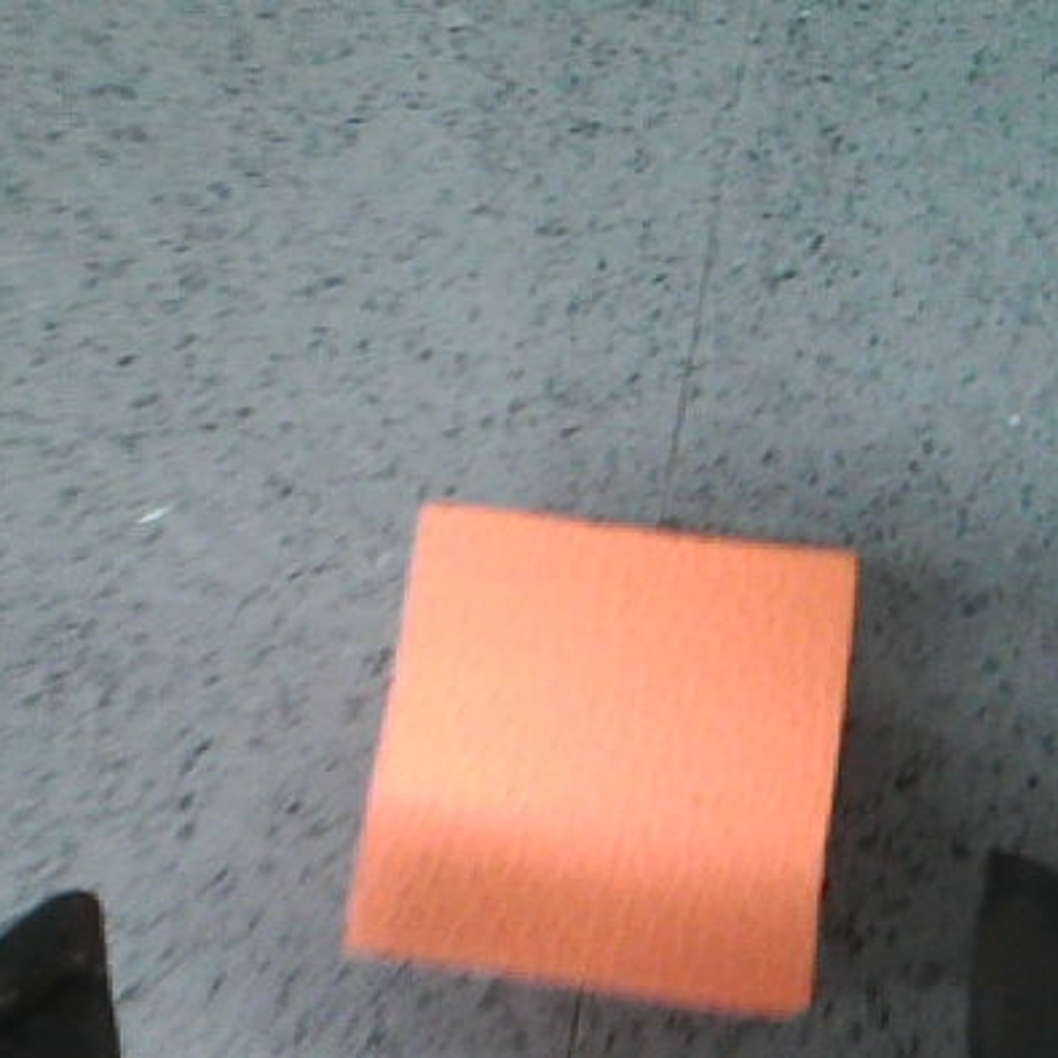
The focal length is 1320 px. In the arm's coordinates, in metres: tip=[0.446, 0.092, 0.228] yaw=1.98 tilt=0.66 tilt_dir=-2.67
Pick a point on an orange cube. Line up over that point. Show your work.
Orange cube: at (609, 764)
Spot straight below the gripper: (570, 986)
Offset right in the image ~ 0.007 m
Offset up in the image ~ 0.028 m
Image right, in the arm's axes = (cos(yaw), sin(yaw)) = (cos(1.98), sin(1.98)) = (-0.398, 0.917)
Image up, in the arm's axes = (-sin(yaw), cos(yaw)) = (-0.917, -0.398)
Move = offset right * image right + offset up * image up = 0.007 * (-0.398, 0.917) + 0.028 * (-0.917, -0.398) = (-0.028, -0.005) m
Target = tip + move = (0.446, 0.092) + (-0.028, -0.005) = (0.418, 0.087) m
Distance to move = sqrt((-0.028)**2 + (-0.005)**2) = 0.028 m
Lined up already (within 0.02 m)? 0.028 >= 0.02, so no
